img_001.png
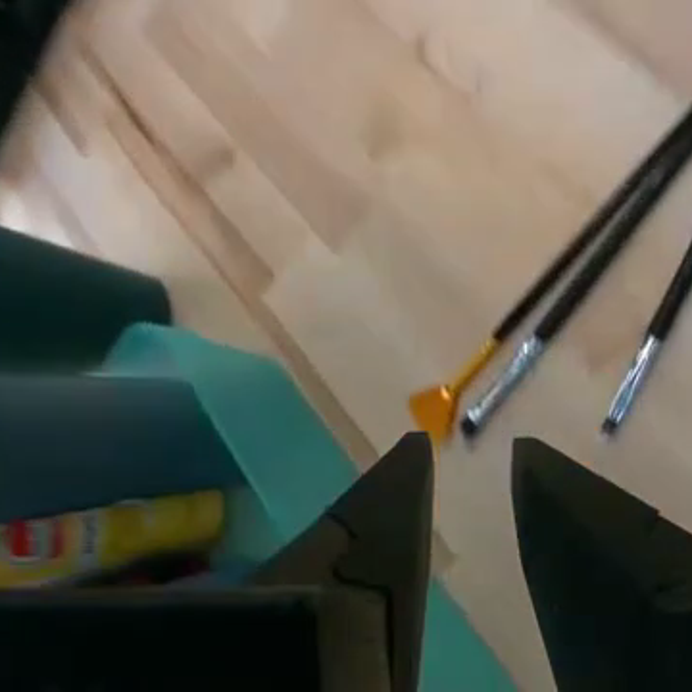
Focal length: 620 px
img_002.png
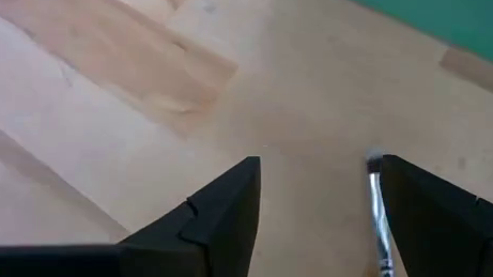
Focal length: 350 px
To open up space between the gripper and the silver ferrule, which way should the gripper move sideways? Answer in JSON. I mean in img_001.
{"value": "left"}

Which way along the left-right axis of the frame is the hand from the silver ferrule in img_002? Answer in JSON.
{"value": "left"}

